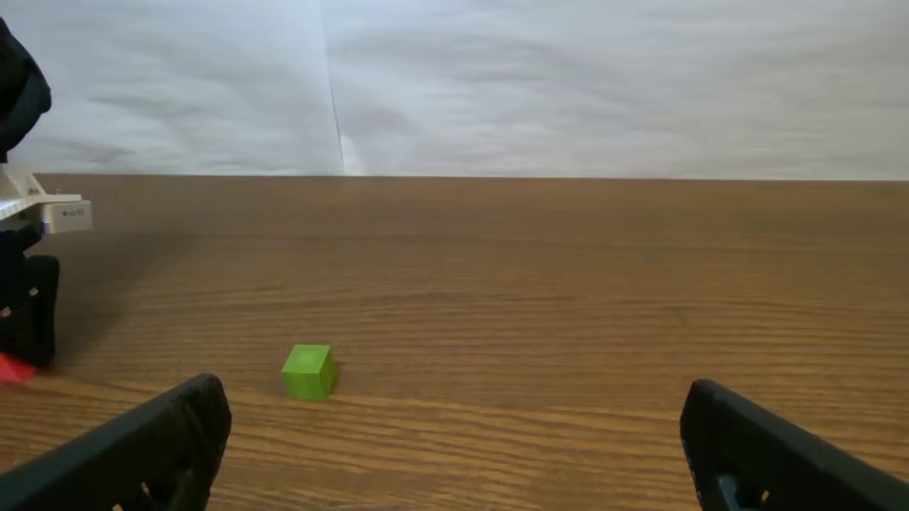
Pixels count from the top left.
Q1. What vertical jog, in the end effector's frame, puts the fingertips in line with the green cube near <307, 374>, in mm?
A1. down by 139

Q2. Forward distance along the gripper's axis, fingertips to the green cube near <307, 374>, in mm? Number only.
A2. 160

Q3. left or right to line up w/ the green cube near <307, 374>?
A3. left

